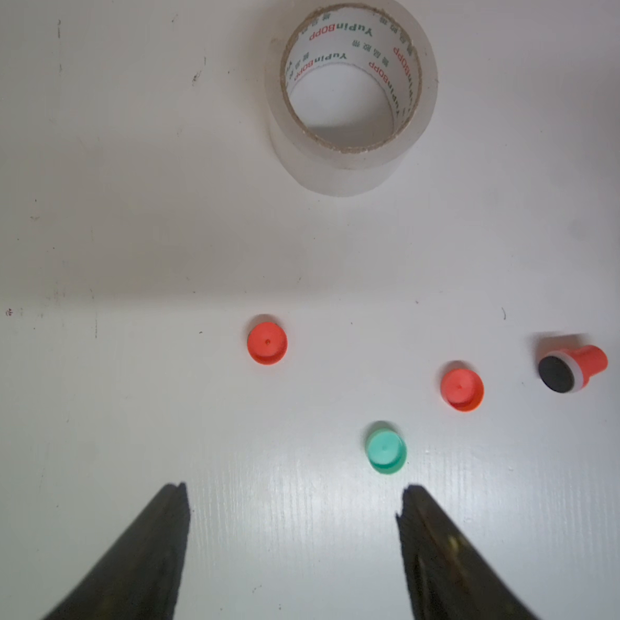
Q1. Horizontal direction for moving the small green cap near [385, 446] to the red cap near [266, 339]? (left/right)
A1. Left.

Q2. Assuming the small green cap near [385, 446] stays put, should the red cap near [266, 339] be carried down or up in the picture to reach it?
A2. Down.

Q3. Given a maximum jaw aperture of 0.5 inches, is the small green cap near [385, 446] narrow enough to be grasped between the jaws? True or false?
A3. False.

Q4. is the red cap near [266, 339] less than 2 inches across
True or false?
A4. True.

